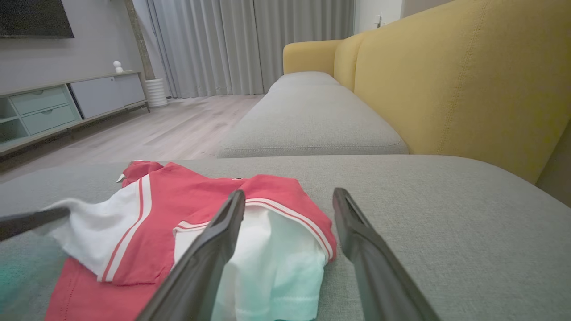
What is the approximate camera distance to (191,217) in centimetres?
20.8

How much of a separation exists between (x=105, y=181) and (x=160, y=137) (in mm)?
1674

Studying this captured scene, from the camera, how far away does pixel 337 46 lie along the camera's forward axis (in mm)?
2401

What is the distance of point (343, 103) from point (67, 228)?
0.901m

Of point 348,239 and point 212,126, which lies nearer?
point 348,239

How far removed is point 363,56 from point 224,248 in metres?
1.421

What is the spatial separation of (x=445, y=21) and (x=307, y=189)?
1.816 ft

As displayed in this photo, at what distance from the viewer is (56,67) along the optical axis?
1914mm

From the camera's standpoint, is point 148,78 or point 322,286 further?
point 148,78

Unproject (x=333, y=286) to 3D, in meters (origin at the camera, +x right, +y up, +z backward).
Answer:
(0.041, -0.093, -0.188)

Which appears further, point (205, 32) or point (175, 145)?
point (205, 32)

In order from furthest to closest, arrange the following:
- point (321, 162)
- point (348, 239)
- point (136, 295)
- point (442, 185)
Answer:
point (321, 162), point (442, 185), point (136, 295), point (348, 239)

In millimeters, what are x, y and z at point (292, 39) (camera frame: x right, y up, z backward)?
(97, 2062, -3232)

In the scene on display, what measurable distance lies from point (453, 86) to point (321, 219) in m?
0.499

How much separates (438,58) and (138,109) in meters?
3.501

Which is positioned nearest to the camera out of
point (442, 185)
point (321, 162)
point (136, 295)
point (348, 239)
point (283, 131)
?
point (348, 239)

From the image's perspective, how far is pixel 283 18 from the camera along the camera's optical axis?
3117mm

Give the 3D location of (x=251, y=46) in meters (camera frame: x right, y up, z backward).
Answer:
(-0.515, 2.000, -3.296)

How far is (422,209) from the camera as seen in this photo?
0.877 ft

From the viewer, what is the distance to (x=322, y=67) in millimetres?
2537

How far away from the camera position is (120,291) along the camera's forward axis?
189 mm

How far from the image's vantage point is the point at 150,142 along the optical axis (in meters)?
1.750

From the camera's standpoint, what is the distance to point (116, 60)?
2.549 meters
